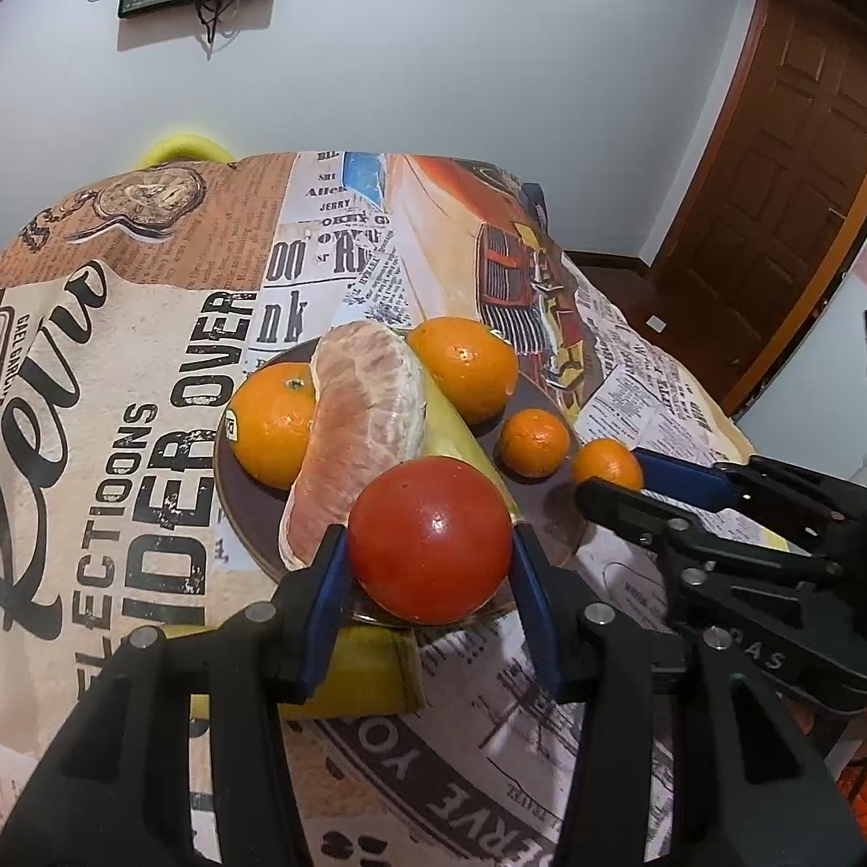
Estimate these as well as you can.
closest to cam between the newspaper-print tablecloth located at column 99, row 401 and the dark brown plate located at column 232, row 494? The dark brown plate is nearer the lens.
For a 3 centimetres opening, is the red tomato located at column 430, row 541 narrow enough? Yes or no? no
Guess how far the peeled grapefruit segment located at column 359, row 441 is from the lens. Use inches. I'd say 5.9 inches.
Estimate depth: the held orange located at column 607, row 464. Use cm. It's roughly 16.1 centimetres from the lens.
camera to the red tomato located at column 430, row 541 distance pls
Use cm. The depth is 9.7 centimetres.
